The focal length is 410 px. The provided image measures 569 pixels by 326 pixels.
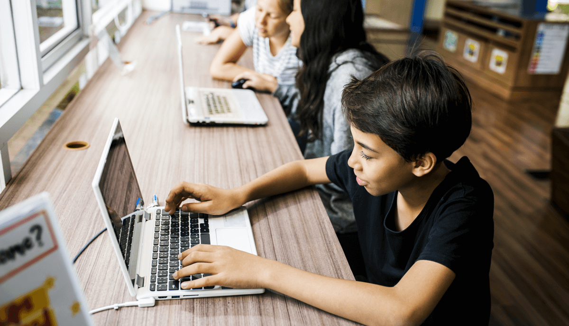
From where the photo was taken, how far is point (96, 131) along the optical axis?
4.02 ft

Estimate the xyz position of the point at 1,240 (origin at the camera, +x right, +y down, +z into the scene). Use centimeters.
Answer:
(-25, 7, 36)

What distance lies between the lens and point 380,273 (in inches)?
39.6

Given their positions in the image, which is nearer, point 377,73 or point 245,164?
point 377,73

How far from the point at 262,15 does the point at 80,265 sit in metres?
1.33

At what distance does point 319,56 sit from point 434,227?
0.83 meters

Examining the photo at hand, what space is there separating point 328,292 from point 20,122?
92 cm

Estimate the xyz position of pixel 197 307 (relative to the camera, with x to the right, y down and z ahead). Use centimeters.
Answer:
(-14, 23, 67)

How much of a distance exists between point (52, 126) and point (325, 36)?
910 mm

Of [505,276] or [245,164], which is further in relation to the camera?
[505,276]

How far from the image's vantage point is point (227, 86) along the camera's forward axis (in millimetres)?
1734

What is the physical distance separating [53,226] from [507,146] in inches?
133

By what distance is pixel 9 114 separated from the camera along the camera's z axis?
1030mm

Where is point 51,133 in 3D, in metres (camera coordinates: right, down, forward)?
(-0.67, -0.08, 1.18)

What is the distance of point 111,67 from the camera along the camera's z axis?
5.93ft

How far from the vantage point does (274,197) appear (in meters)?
1.01

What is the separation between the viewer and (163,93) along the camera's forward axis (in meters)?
1.59

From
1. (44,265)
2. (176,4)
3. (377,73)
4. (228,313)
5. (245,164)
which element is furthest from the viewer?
(176,4)

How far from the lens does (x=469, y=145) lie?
3143 millimetres

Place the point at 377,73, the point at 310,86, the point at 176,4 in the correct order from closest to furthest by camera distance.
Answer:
the point at 377,73, the point at 310,86, the point at 176,4

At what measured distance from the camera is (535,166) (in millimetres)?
2869

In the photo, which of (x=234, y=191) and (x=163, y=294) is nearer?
(x=163, y=294)

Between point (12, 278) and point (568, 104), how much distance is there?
15.8 ft
